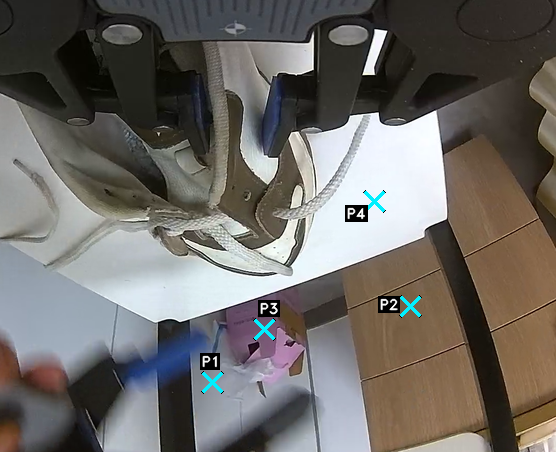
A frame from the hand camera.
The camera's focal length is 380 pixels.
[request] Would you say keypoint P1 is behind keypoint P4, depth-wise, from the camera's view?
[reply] Yep.
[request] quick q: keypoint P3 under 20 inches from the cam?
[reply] Nope.
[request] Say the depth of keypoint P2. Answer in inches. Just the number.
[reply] 25
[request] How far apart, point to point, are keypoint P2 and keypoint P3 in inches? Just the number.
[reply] 13
